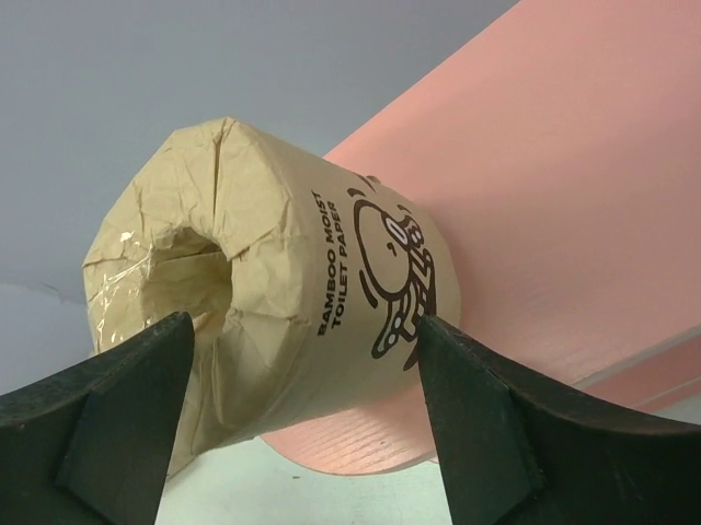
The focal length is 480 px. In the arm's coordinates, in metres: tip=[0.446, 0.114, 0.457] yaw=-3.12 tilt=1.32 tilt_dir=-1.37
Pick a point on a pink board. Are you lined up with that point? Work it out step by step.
Pink board: pixel (578, 144)
Spot straight below the gripper: (303, 319)
Gap right in the picture ≈ 0.083 m
Gap up in the picture ≈ 0.084 m
Picture right, in the arm's axes = (cos(yaw), sin(yaw)) = (cos(-3.12), sin(-3.12)) = (-1.000, -0.022)
Picture up, in the arm's axes = (-sin(yaw), cos(yaw)) = (0.022, -1.000)
Move = gap right × picture right + gap up × picture up = 0.083 × (-1.000, -0.022) + 0.084 × (0.022, -1.000) = (-0.081, -0.086) m
Goal = tip + move = (0.446, 0.114) + (-0.081, -0.086) = (0.365, 0.028) m
Length of the move = √((-0.081)² + (-0.086)²) = 0.118 m
Lined up (within 0.02 m)? 0.118 ≥ 0.02, so no
